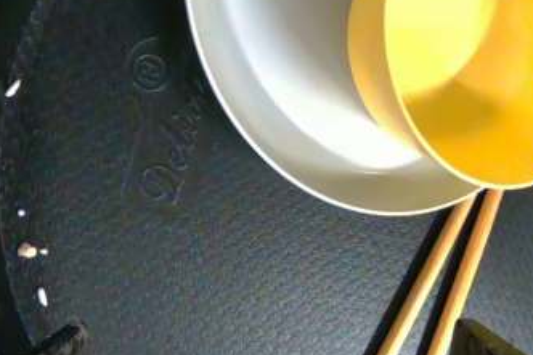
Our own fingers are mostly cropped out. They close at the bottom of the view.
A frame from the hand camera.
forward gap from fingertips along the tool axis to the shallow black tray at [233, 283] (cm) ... 10.3
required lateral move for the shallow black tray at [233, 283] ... left
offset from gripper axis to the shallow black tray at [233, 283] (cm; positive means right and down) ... (-1.6, 6.8)
